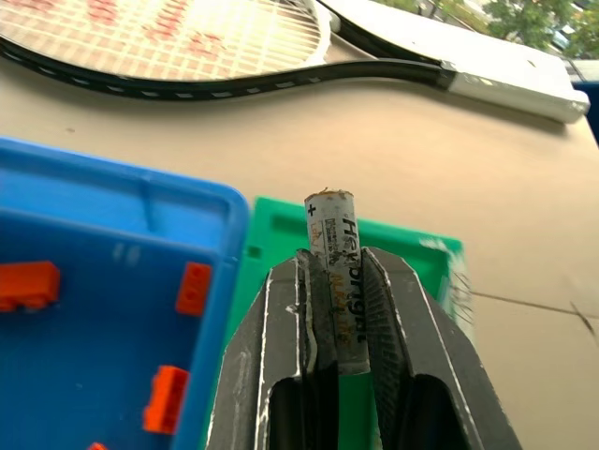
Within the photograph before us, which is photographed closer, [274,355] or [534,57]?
[274,355]

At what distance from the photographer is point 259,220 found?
6.80 inches

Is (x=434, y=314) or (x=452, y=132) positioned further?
(x=452, y=132)

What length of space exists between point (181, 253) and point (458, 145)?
266mm

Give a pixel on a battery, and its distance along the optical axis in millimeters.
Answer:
(332, 272), 93 millimeters

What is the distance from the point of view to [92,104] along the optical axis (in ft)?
0.914

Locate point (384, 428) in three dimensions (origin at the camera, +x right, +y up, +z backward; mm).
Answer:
(17, -38, -69)

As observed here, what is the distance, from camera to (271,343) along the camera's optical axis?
61 millimetres

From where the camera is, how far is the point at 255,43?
34.5 centimetres

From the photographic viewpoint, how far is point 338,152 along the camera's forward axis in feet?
1.005

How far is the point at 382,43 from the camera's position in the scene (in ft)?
1.216

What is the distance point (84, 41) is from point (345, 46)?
24.0cm

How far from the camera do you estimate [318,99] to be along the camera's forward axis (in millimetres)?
334

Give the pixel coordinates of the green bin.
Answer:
(281, 235)

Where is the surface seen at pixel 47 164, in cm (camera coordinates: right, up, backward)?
(-12.5, 3.1, -18.5)

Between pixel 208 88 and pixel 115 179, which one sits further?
pixel 208 88

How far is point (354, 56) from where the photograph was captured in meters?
0.375

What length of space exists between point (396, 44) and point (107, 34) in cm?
27.0

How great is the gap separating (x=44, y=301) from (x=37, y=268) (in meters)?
0.018
